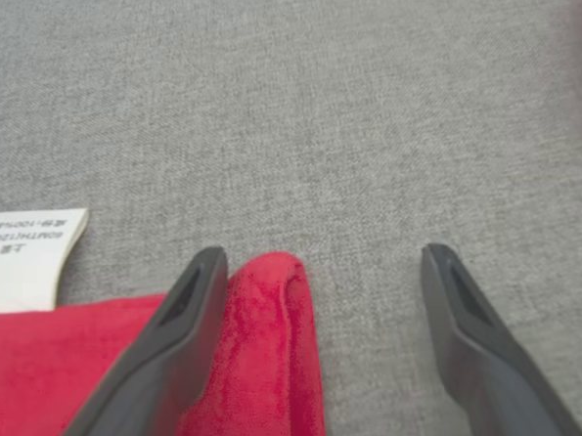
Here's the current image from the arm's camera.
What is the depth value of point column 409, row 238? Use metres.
Roughly 0.110 m from the viewpoint.
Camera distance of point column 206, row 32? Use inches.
I'd say 6.4 in.
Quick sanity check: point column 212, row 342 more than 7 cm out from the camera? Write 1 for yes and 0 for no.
1
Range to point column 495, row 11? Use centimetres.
It's roughly 14.5 cm from the lens.
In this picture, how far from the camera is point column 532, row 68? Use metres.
Close to 0.130 m.
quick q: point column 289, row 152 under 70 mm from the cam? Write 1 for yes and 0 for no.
0
